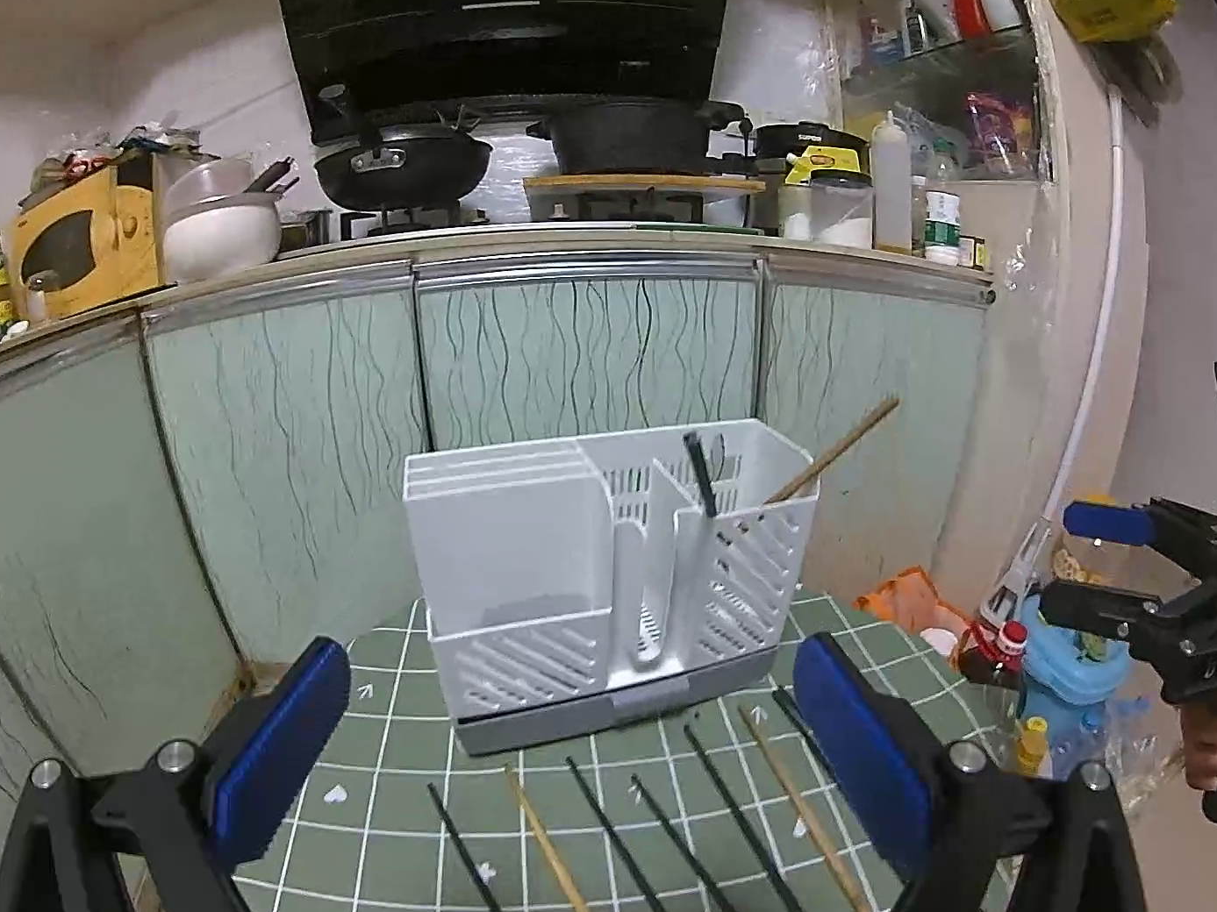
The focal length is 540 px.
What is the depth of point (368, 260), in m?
0.609
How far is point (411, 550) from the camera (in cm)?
78.6
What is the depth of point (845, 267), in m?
0.628
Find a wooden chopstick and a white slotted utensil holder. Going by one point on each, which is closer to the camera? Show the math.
Wooden chopstick: pixel (853, 892), depth ≈ 21.5 cm
White slotted utensil holder: pixel (575, 567), depth ≈ 30.2 cm
Depths: 21.5 < 30.2
Closer to the camera: wooden chopstick
